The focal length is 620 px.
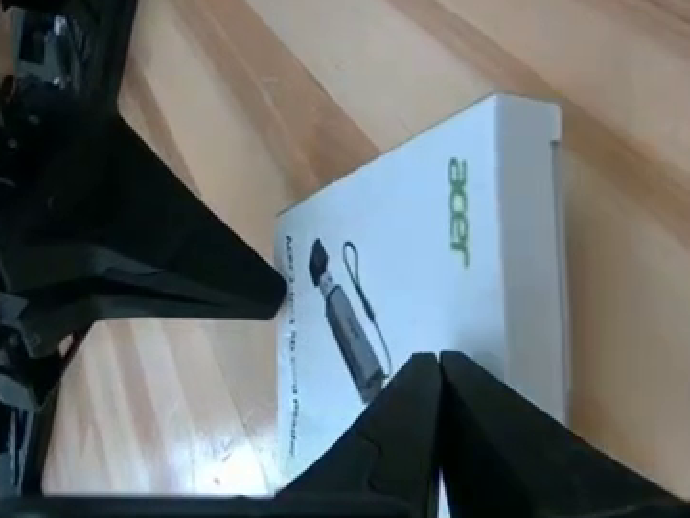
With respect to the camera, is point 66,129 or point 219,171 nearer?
point 66,129

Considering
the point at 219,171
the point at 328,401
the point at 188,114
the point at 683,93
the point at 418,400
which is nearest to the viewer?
the point at 418,400

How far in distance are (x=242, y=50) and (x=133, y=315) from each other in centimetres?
12.3

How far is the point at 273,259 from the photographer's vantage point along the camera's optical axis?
0.770ft

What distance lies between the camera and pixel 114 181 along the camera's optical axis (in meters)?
0.19

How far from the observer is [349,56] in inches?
7.69

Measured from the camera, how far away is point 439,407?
0.08 m

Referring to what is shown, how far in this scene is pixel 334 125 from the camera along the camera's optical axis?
201 millimetres

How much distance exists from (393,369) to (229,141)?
164 millimetres

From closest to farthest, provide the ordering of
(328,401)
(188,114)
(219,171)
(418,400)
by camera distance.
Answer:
1. (418,400)
2. (328,401)
3. (219,171)
4. (188,114)

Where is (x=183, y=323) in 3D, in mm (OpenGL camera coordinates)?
(-81, -33, -320)

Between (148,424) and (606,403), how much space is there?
30.5cm

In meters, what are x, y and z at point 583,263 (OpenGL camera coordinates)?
(0.047, -0.001, -0.120)

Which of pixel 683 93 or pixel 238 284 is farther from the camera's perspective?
pixel 238 284

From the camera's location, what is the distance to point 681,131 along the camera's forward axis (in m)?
0.10

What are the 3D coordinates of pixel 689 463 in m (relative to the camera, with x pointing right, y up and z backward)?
(0.058, -0.035, -0.100)

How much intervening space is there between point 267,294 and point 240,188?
7.4 cm

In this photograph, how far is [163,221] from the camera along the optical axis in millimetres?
195

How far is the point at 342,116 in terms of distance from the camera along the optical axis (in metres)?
0.20

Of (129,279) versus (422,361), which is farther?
(129,279)

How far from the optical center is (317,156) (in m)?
0.21

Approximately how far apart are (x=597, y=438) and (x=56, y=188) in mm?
153
